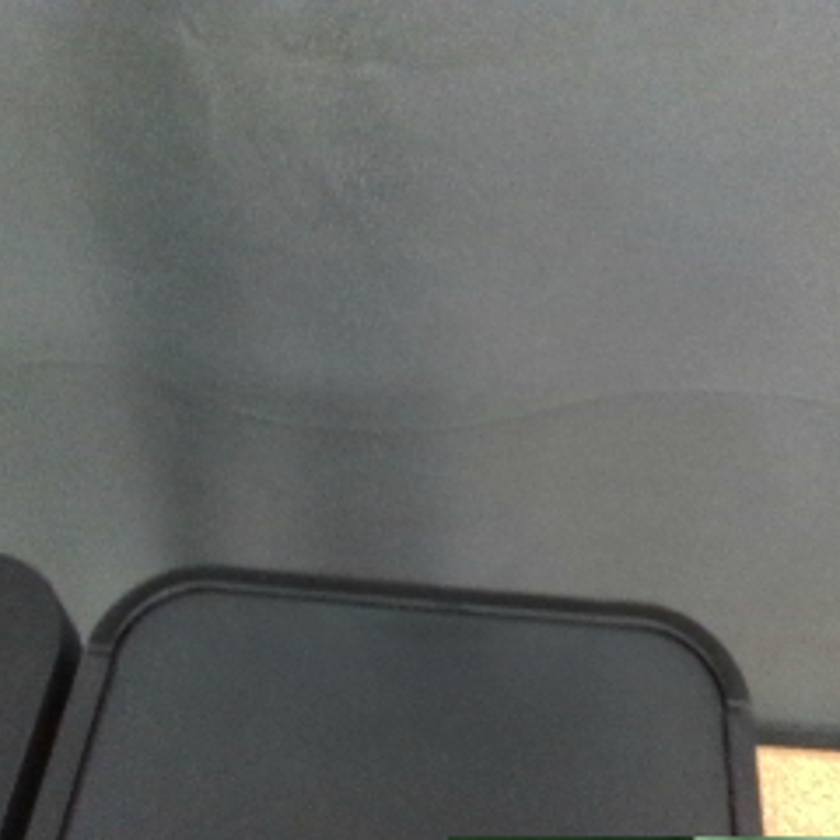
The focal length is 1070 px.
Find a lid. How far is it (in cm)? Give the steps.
Pixel: (250, 705)
Edges: (71, 703), (747, 703)
Size in the image = 747 - 71 = 676 px
Actual size ≈ 11.8 cm
Depth = focal length · actual size / size in the image = 1070 · 11.8 / 676 = 18.7 cm
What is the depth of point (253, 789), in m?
0.178
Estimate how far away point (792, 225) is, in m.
0.328
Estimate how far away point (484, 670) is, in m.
0.193
